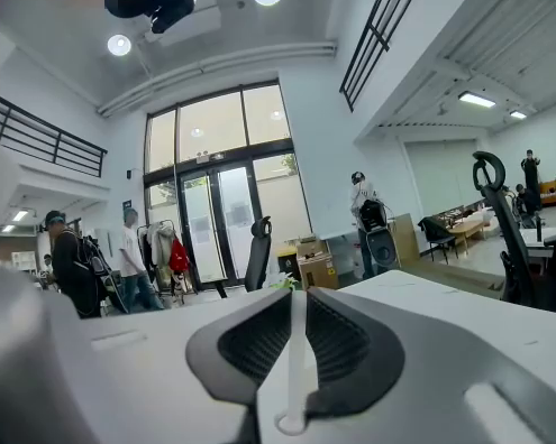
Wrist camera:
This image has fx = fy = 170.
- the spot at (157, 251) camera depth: 2768 mm
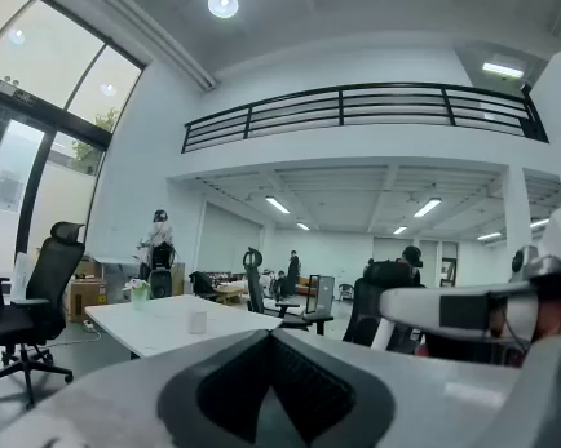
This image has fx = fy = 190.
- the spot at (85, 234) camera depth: 2199 mm
